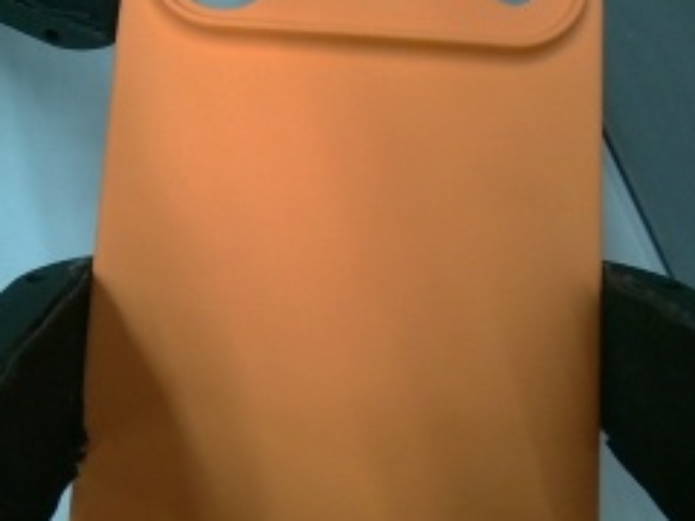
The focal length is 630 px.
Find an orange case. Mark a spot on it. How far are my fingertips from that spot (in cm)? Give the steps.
Where the fingertips would meet: at (326, 282), depth ≈ 11.2 cm
Orange case: at (343, 363), depth ≈ 8.0 cm
Forward = object depth − fingertip depth = 8.0 − 11.2 = -3.2 cm
Right of the fingertips ≈ 0.0 cm
Down from the fingertips ≈ 0.8 cm
Total distance = √(forward² + right² + down²) = √((-3.2)² + 0.0² + 0.8²) = 3.3 cm
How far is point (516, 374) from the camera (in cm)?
7.9
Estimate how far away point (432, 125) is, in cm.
8.2
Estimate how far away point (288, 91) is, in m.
0.083
